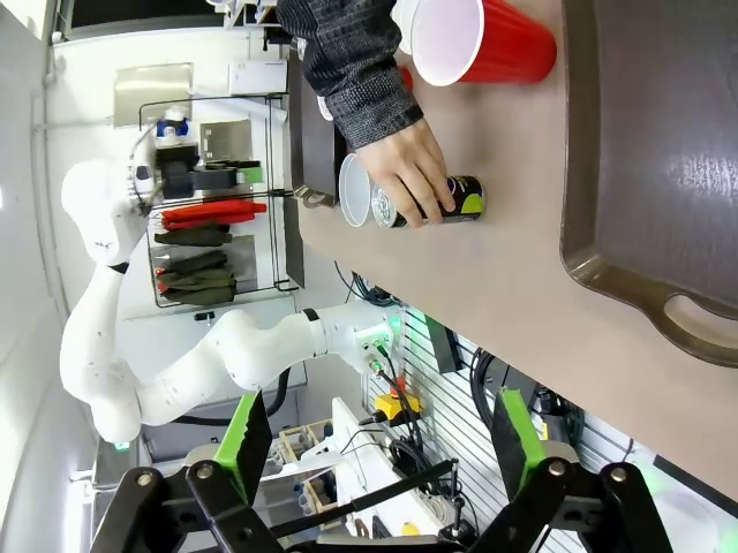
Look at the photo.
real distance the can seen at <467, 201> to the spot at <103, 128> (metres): 4.1
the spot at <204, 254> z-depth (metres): 4.2
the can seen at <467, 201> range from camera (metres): 0.4
